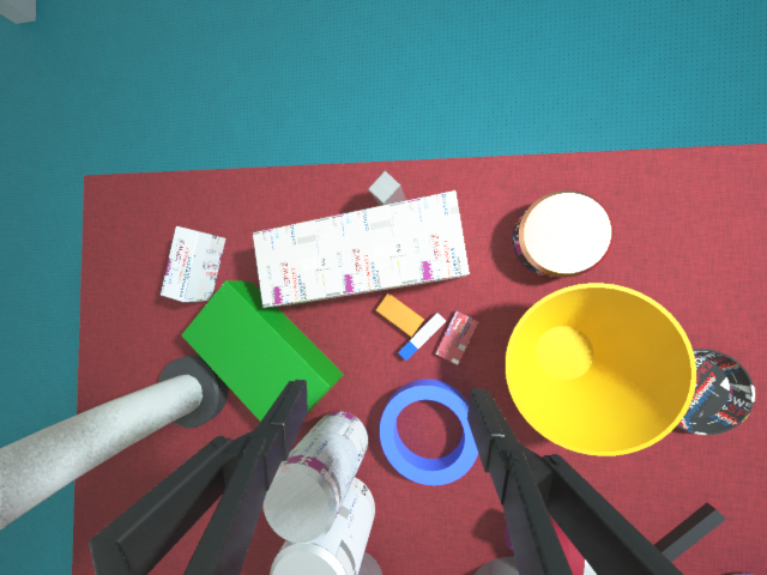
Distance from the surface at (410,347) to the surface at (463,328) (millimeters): 62 mm
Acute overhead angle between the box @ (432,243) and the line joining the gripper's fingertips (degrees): 11 deg
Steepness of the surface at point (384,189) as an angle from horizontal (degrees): 1 deg
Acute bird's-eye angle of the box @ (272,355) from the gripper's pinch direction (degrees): 40 deg
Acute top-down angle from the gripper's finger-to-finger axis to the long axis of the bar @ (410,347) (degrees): 48 deg
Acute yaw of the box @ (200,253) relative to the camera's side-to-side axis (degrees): 75 deg
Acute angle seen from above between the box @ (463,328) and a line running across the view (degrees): 65 deg
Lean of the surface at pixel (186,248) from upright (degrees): 90 deg
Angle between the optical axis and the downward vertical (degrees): 10 deg
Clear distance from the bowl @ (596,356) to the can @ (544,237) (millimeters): 23 mm
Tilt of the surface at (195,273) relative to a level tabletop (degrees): 89 deg
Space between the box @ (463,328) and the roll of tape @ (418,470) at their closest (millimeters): 25 mm
